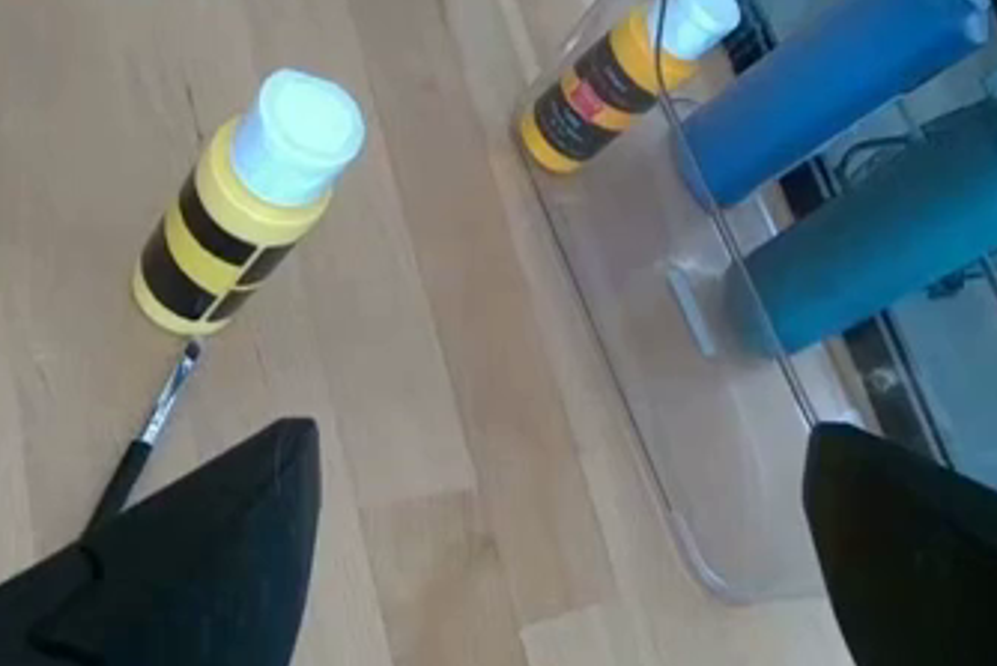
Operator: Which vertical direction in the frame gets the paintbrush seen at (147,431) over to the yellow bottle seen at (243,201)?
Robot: Up
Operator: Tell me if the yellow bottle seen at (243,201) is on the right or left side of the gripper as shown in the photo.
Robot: Left
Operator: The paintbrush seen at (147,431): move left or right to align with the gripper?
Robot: Right
